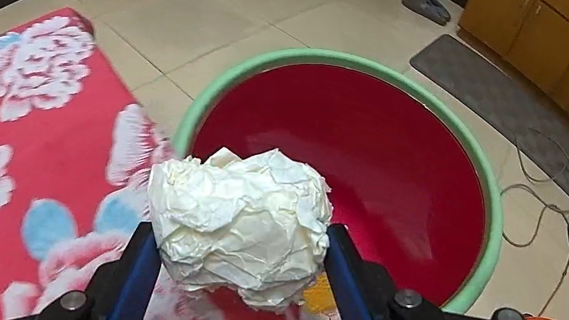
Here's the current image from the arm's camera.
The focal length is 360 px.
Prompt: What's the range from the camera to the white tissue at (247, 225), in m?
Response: 0.098

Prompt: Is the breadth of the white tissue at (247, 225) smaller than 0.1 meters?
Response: Yes

